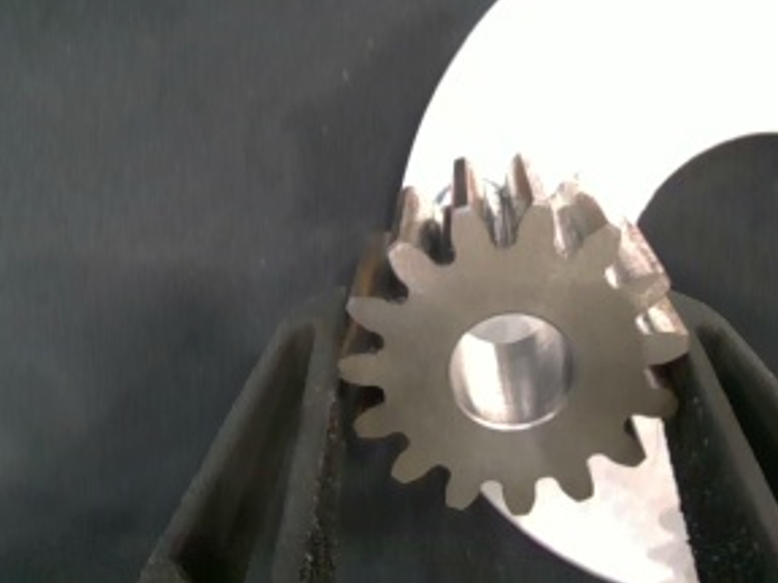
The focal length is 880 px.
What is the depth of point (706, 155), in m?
0.163
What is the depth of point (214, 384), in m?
0.187
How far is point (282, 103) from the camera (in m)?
0.168
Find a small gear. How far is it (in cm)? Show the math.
Location: (509, 292)
Edge pixels: (366, 261), (632, 415)
Apparent size = √((632 - 366)² + (415 - 261)²) = 307 px
Physical size ≈ 3.7 cm
Depth = focal length · physical size / apparent size = 880 · 3.7 / 307 = 10.6 cm
